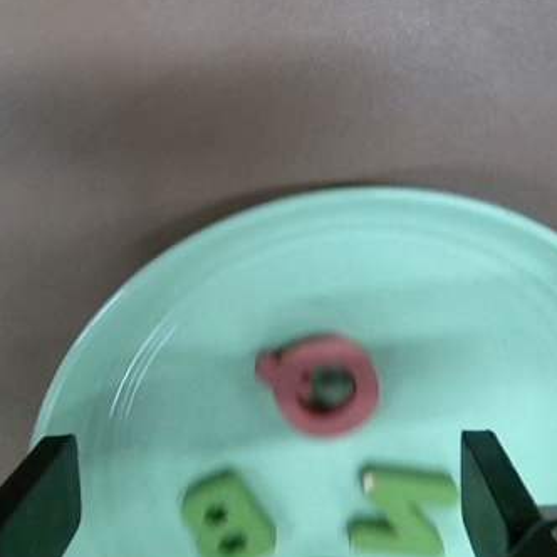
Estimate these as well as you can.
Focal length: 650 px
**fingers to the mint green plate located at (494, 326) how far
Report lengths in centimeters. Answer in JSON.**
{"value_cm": 7.9}

